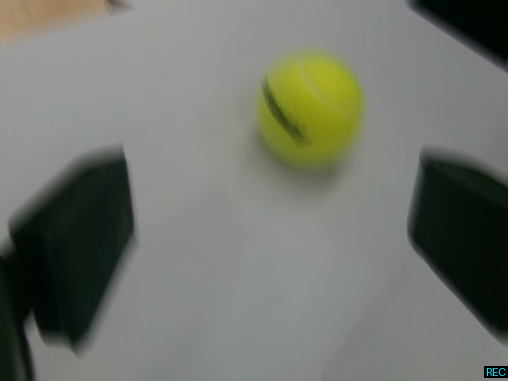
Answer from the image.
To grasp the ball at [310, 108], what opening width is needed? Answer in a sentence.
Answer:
That'd be about 6.3 centimeters.
